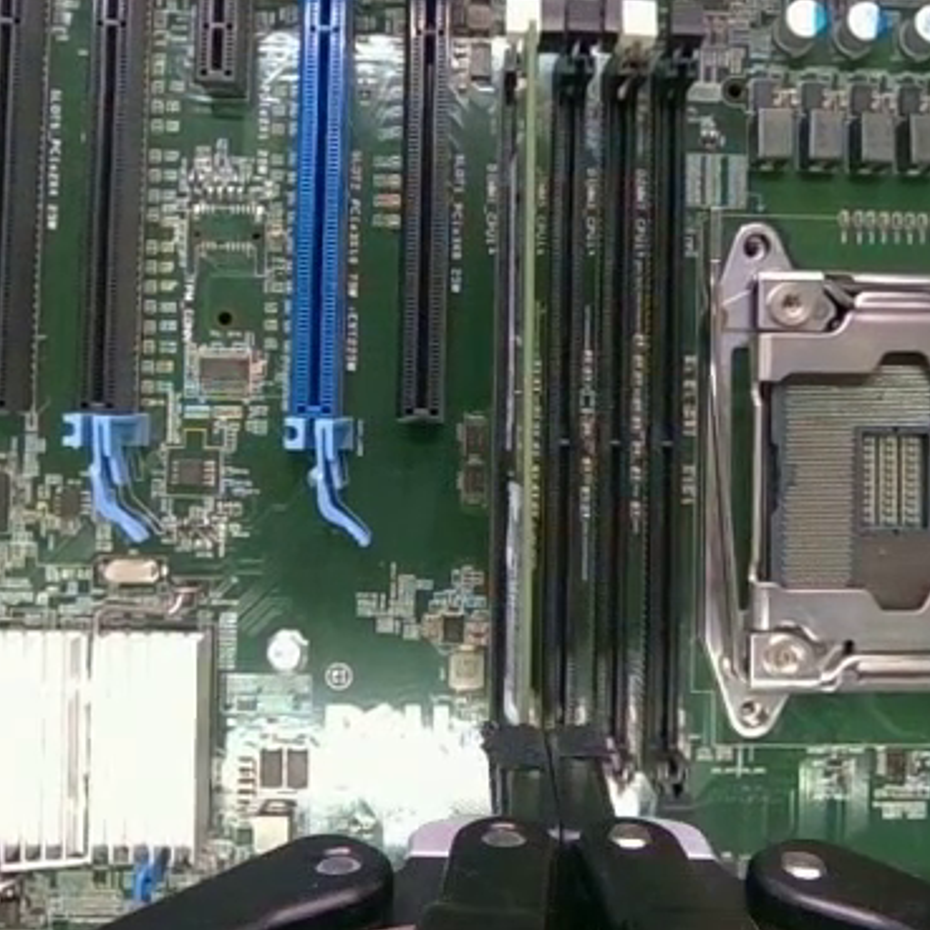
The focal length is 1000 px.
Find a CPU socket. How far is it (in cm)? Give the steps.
Position in the image: (893, 475)
Endpoints: (904, 275), (904, 691)
Size in the image = 691 - 275 = 416 px
Physical size ≈ 8.4 cm
Depth = focal length × physical size / size in the image = 1000 × 8.4 / 416 = 20.2 cm
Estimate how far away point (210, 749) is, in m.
0.196
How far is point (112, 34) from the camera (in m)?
0.194
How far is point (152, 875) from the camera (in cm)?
19.4
